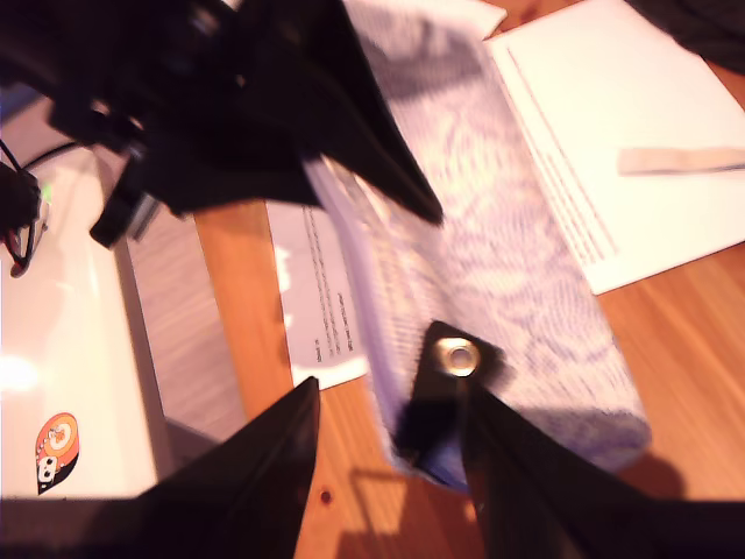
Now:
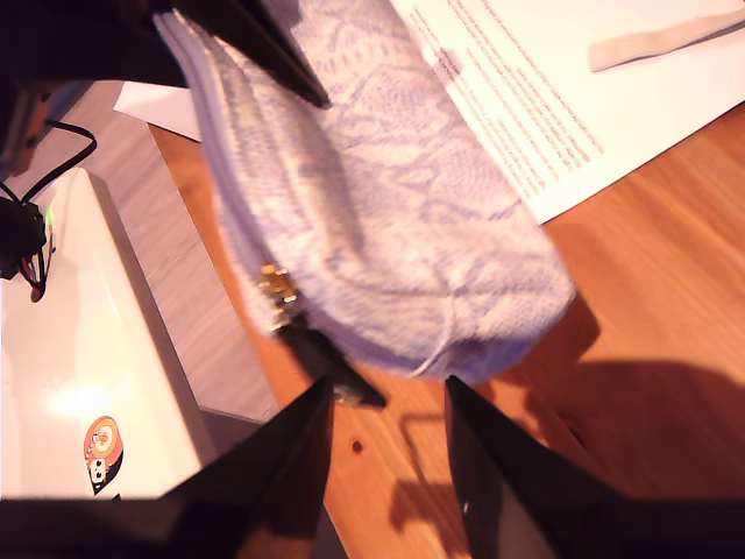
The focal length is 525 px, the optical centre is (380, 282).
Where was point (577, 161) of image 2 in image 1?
[592, 256]
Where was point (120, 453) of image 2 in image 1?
[75, 455]
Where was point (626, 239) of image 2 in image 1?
[628, 343]
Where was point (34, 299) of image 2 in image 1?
[13, 274]
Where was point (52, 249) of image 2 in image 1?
[45, 228]
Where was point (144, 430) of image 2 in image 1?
[106, 436]
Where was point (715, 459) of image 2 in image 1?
out of view
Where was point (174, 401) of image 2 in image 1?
[143, 412]
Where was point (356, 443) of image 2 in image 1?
[326, 493]
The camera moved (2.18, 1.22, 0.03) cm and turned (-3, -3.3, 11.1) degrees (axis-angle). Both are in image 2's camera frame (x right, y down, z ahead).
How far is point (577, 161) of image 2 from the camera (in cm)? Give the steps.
Same point in image 1: (592, 256)
Lens distortion: small
Corrected for the turn = (592, 256) rotated by (3, 3.3, -11.1) degrees = (617, 183)
Shift in x = 617 − 577 = 40 px
Pixels from centre = 617 − 380 = 237 px
Depth = (focal length × move right − pixels from centre × move ahead) ÷ shift = (525 × 2.18 − 237 × 0.03) ÷ 40 = (1144.5 − 7.11) ÷ 40 = 1137.39 ÷ 40 = 28.4 cm
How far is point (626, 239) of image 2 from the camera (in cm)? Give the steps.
Same point in image 1: (628, 343)
Lens distortion: small
Corrected for the turn = (628, 343) rotated by (3, 3.3, -11.1) degrees = (670, 264)
Shift in x = 670 − 626 = 44 px
Pixels from centre = 670 − 380 = 290 px
Depth = (focal length × move right − pixels from centre × move ahead) ÷ shift = (525 × 2.18 − 290 × 0.03) ÷ 44 = (1144.5 − 8.7) ÷ 44 = 1135.8 ÷ 44 = 25.8 cm
